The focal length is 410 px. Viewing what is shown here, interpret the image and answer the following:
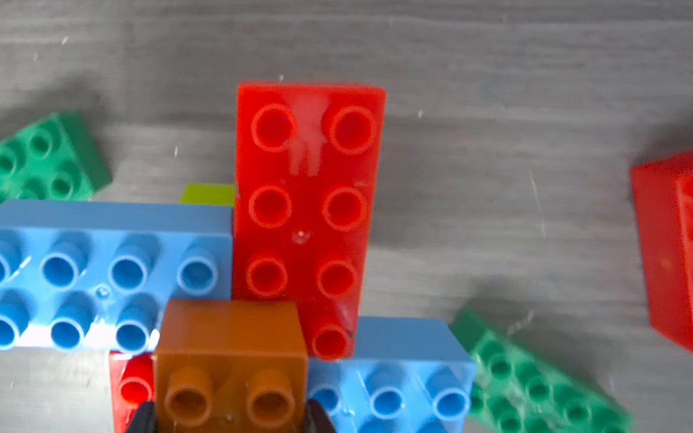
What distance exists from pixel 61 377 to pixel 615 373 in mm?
242

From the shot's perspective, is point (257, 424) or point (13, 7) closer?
point (257, 424)

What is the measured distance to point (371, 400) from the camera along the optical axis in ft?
0.361

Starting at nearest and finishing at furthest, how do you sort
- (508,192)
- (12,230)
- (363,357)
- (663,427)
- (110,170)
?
(12,230) < (363,357) < (110,170) < (508,192) < (663,427)

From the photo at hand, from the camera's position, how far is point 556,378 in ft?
0.590

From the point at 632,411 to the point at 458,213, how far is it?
108mm

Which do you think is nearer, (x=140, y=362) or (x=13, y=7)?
(x=140, y=362)

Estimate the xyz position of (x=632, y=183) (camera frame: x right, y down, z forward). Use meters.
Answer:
(0.100, -0.013, 0.184)

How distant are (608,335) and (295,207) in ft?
0.536

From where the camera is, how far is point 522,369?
17.8 centimetres

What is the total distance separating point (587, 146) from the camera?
178 mm

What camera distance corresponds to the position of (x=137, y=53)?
140mm

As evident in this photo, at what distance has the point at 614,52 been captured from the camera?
17.0 centimetres

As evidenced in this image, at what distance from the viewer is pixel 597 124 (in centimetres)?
17.7

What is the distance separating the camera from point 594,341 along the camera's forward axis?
200 millimetres

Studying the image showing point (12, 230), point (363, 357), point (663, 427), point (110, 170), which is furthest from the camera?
point (663, 427)

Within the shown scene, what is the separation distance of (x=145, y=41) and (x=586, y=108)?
0.543 feet

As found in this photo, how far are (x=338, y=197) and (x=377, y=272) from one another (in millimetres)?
95

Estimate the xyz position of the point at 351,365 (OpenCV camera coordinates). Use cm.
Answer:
(0.0, 3.5, 11.0)

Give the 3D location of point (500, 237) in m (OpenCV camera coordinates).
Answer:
(0.056, 0.007, 0.183)

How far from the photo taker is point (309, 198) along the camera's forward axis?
8.8 centimetres

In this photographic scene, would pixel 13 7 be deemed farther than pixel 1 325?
Yes

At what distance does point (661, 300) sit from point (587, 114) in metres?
0.071
